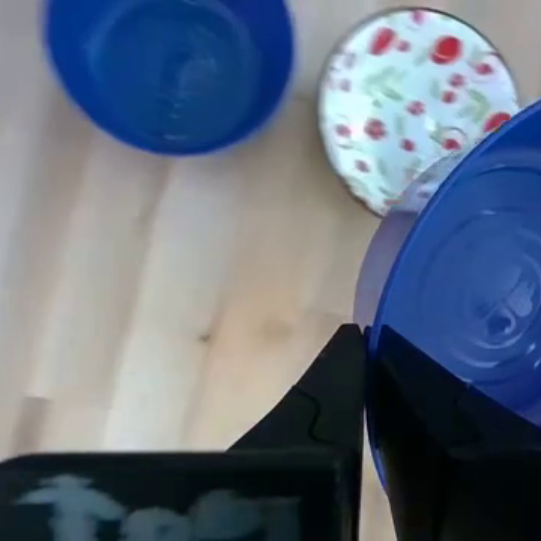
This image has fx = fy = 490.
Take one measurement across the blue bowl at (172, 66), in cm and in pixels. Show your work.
True size ≈ 11.0 cm
Opposite edges: (60, 77), (289, 77)
Size in the image = 289 - 60 = 229 px
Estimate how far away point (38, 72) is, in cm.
26.2
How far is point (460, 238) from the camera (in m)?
0.144
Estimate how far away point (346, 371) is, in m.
0.081
